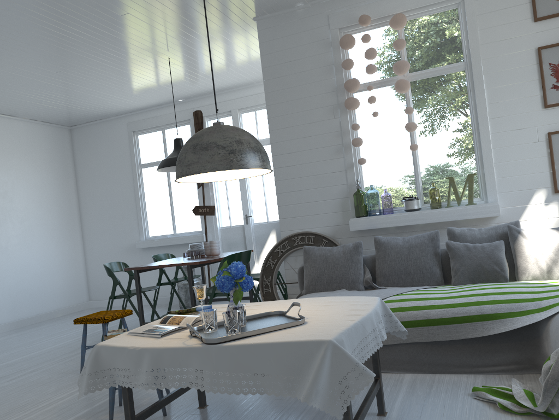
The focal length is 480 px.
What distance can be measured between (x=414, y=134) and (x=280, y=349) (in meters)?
3.51

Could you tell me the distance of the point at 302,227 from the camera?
5563mm

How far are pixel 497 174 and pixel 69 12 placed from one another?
4.66 metres

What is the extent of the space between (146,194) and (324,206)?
4.88 metres

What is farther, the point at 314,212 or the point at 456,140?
the point at 314,212

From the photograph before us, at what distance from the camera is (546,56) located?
458 cm

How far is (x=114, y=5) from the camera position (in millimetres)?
4963

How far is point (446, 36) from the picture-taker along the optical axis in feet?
16.3

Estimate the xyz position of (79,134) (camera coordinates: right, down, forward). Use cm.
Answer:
(-401, -168, 972)

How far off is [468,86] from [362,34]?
1264 mm

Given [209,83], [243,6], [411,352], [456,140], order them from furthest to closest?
[209,83]
[243,6]
[456,140]
[411,352]

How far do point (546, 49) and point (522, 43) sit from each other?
0.23m

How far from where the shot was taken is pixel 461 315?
3623 mm

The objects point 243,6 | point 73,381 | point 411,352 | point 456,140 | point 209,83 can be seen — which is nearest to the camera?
point 411,352

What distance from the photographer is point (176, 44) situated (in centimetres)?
615

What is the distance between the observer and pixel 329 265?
478 centimetres

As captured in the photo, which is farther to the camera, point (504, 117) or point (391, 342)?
point (504, 117)

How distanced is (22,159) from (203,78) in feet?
12.3

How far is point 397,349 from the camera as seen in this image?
3764 mm

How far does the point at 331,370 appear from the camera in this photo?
7.32 ft

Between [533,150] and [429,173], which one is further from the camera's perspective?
[429,173]

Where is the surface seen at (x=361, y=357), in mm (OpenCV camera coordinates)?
(431, 733, 2553)

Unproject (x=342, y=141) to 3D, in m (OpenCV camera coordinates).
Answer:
(0.69, -0.85, 5.35)
